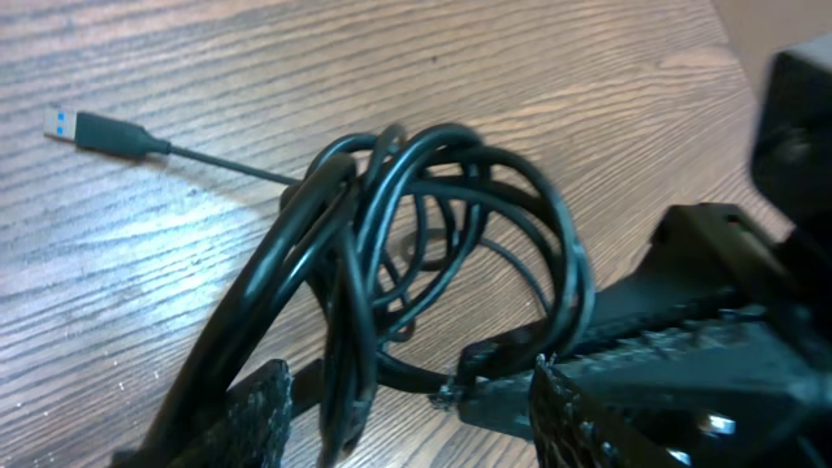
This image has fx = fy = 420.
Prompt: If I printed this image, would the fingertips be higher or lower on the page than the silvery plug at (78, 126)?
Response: The fingertips are lower in the image.

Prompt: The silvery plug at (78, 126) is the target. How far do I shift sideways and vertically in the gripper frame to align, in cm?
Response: The gripper should go 15.1 cm to the left and 3.3 cm up.

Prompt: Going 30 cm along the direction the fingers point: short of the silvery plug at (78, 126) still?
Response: no

